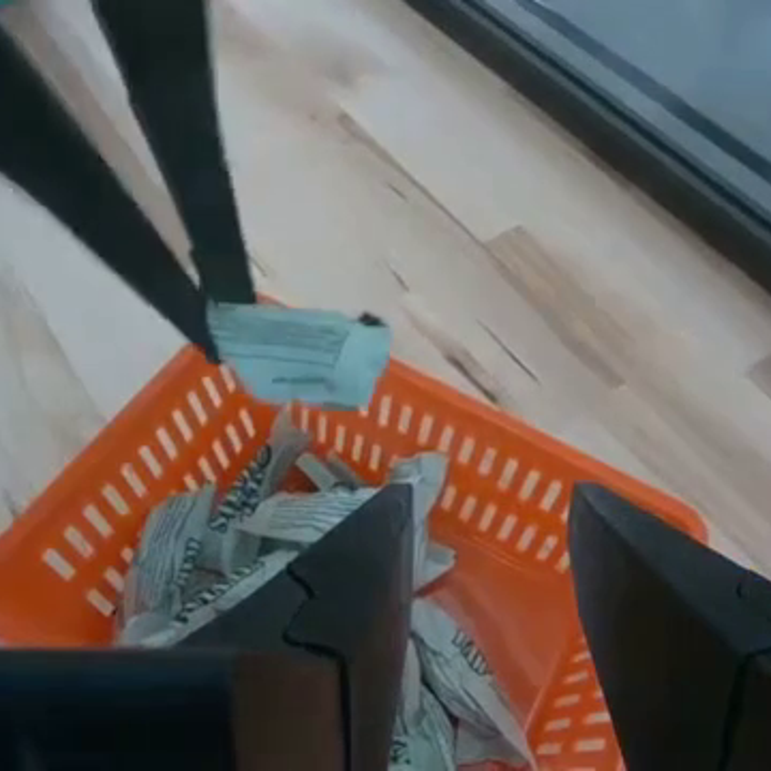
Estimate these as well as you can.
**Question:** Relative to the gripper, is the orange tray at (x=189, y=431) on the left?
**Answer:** yes

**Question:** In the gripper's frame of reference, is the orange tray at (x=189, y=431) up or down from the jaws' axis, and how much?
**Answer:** down by 2.8 centimeters

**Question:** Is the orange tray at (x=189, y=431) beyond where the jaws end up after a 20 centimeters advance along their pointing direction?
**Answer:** no

